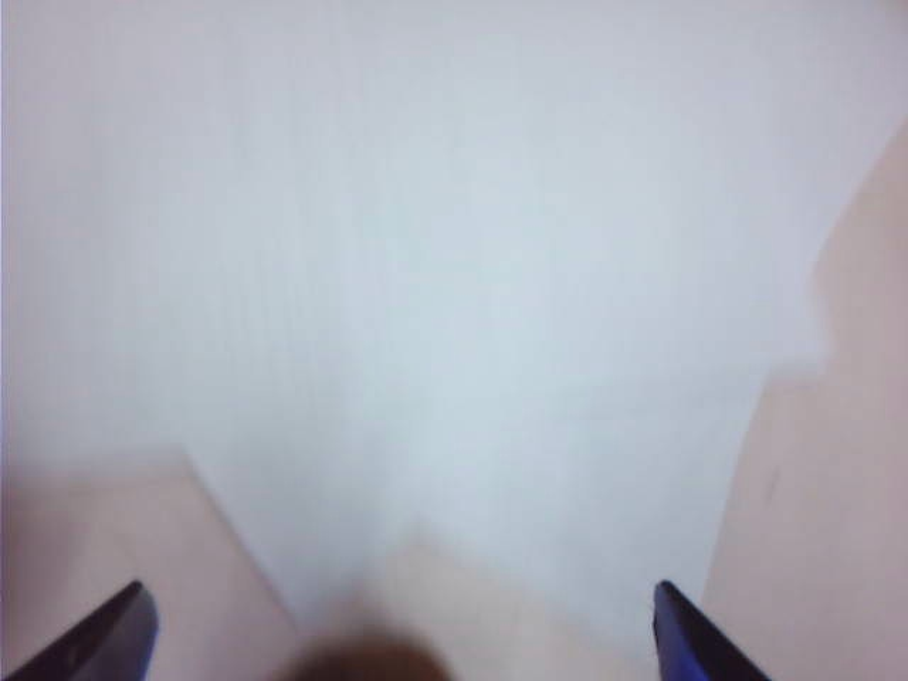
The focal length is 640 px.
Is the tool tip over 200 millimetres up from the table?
No.

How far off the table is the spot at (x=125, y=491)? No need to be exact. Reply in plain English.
It's 0 millimetres up.

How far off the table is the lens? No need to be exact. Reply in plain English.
It's 195 millimetres up.

